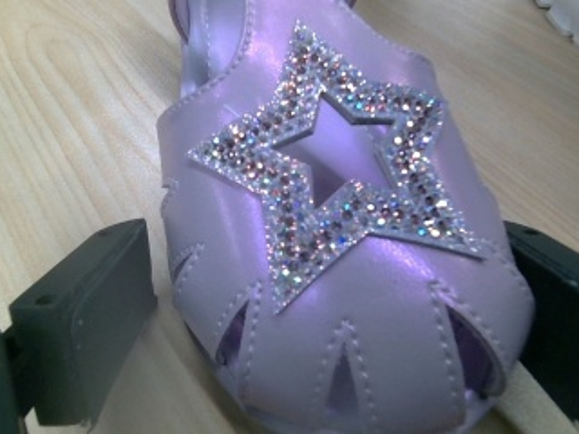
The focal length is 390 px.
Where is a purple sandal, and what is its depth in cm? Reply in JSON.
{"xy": [355, 301], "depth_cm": 5.5}
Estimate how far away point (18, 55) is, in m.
0.147
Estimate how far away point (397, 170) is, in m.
0.061
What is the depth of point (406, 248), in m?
0.056
